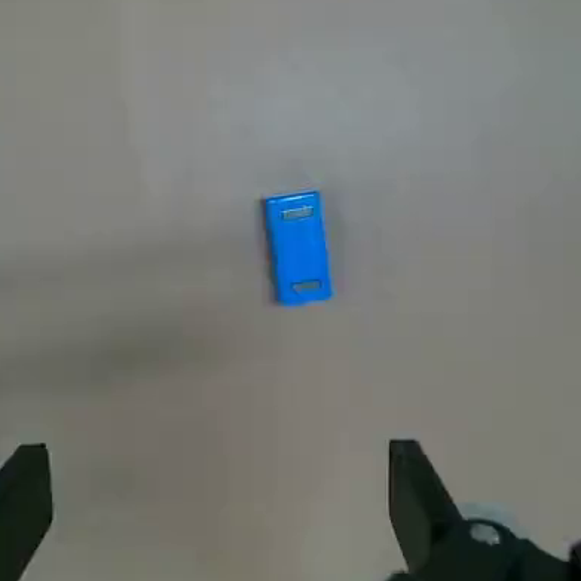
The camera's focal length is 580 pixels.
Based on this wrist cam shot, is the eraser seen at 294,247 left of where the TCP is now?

no

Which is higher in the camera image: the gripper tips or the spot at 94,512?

the gripper tips

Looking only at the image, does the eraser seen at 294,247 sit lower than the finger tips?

no

